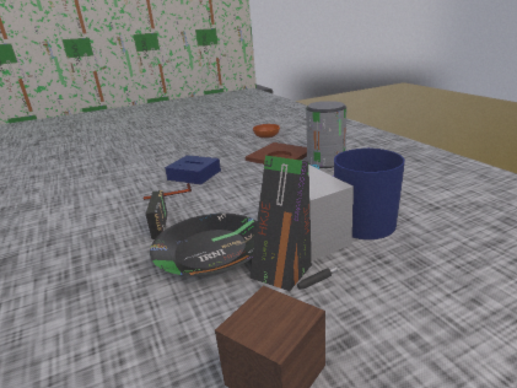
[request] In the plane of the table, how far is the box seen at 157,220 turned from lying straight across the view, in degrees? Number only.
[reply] 84
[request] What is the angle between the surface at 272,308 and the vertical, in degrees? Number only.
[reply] 90
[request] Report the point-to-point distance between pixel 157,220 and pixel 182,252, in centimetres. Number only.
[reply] 6.2
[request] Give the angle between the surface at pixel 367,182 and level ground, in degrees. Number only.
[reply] 88
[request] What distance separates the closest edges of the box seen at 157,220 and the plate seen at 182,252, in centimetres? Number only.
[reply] 0.7
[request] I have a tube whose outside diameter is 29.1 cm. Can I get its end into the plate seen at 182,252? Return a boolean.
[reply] False
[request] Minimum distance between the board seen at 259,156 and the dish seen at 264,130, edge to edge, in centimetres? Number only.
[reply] 5.4
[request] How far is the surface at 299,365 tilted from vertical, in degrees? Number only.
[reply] 0
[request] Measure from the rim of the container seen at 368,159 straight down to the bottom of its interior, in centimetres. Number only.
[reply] 9.2
